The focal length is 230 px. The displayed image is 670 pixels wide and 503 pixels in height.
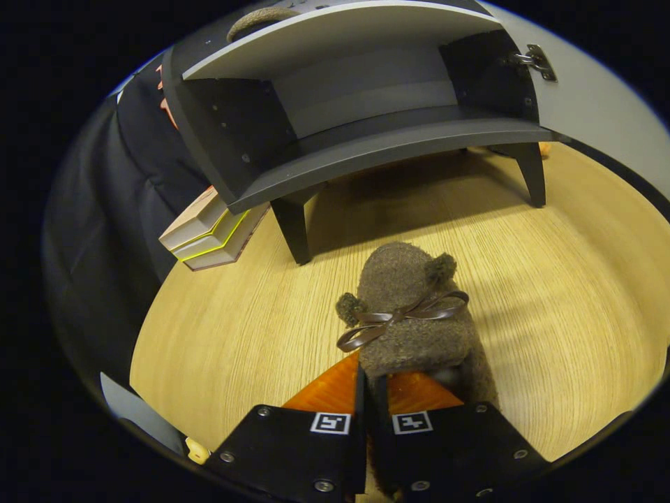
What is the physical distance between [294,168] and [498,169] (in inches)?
13.02

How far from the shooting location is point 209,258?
0.391 metres

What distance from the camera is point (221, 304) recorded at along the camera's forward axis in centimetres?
30.5

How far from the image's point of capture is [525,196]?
0.224 meters

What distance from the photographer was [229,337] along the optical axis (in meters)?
0.245

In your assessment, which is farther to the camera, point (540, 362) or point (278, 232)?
point (278, 232)

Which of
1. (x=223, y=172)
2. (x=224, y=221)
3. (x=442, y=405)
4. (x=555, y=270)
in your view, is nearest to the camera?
(x=442, y=405)

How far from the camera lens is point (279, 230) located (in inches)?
15.45

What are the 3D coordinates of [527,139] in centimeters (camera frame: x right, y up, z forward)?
(18.5, 13.6, 13.9)

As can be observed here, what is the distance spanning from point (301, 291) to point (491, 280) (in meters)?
0.199

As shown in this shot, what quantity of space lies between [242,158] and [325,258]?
176mm

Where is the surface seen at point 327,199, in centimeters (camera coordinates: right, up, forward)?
(-1.6, 11.2, 42.2)

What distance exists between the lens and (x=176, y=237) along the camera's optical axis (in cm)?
36.5

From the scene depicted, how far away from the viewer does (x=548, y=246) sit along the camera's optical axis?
15.9 cm

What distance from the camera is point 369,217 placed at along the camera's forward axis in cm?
31.7

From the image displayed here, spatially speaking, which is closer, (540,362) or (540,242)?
(540,362)

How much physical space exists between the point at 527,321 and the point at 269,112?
470 mm
